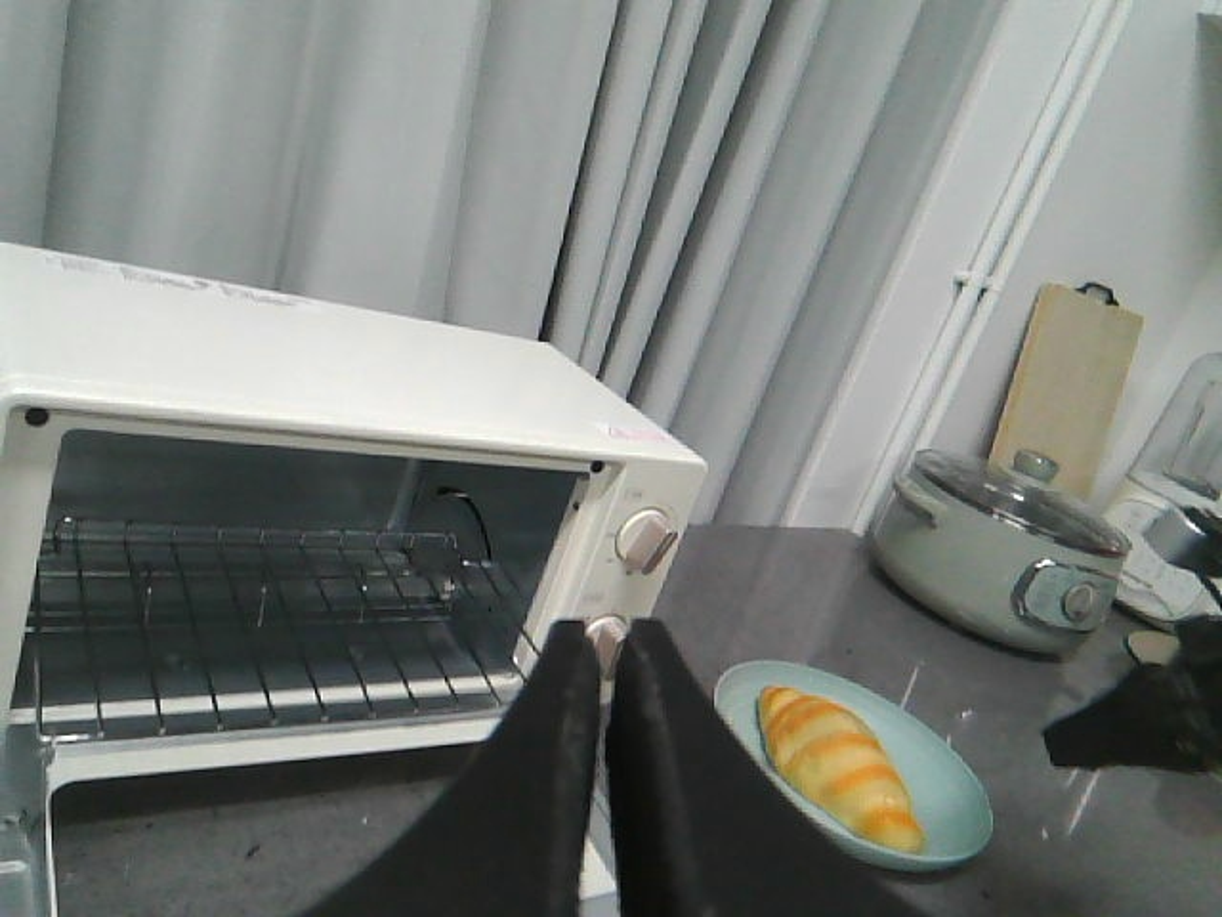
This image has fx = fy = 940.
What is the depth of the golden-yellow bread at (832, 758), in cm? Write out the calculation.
True span ≈ 14.8 cm
Edge pixels: (763, 689), (921, 847)
Span in pixels = √((921 − 763)² + (847 − 689)²) = 223 px
Depth = focal length × true span / span in pixels = 940 × 14.8 / 223 = 62.4 cm
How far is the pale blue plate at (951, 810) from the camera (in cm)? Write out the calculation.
True span ≈ 19.5 cm
Edge pixels: (758, 661), (959, 862)
Span in pixels = √((959 − 758)² + (862 − 661)²) = 284 px
Depth = focal length × true span / span in pixels = 940 × 19.5 / 284 = 64.5 cm
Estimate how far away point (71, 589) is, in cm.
50.9
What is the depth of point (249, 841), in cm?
44.4
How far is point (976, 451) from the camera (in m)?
1.238
